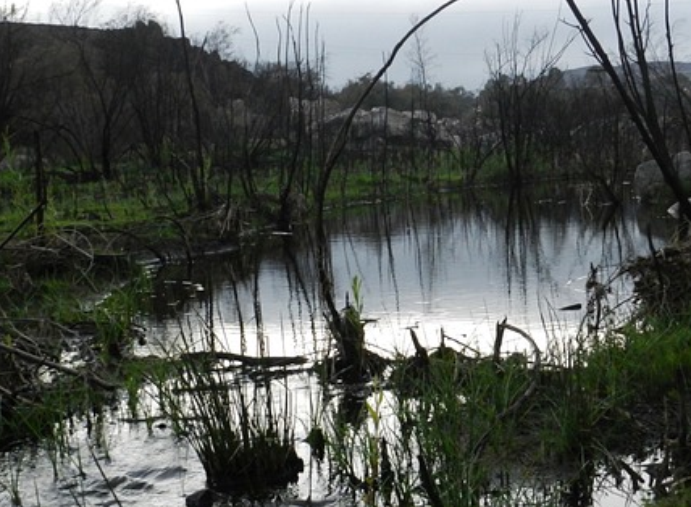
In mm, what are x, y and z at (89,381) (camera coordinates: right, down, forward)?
(-1281, 644, 5145)

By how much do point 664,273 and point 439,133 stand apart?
29908 mm

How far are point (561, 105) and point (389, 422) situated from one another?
21022 mm

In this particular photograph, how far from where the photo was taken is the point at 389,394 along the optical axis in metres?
4.97

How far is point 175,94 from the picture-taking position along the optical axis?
21707mm

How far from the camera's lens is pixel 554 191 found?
20.1 m

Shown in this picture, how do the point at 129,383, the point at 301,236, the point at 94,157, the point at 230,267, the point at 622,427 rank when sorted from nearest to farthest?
the point at 622,427
the point at 129,383
the point at 230,267
the point at 301,236
the point at 94,157

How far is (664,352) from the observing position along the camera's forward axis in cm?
429

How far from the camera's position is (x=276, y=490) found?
12.2ft

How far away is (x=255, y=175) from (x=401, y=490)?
657 inches

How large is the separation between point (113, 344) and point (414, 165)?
17.6 meters

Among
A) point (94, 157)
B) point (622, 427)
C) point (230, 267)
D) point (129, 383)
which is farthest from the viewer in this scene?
point (94, 157)

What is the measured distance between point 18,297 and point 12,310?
94 cm

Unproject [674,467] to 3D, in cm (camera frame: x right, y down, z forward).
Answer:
(109, 71, 330)

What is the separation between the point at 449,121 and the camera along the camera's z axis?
38.5 m

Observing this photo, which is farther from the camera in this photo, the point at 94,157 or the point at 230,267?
the point at 94,157

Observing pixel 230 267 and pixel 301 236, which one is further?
pixel 301 236

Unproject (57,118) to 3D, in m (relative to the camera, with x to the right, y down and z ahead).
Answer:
(-6.80, -3.19, 24.38)

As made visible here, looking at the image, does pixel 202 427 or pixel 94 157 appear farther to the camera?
pixel 94 157

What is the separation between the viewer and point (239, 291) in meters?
8.88

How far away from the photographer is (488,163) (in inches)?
936

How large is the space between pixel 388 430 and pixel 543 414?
27.3 inches

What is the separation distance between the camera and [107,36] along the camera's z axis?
94.3 ft
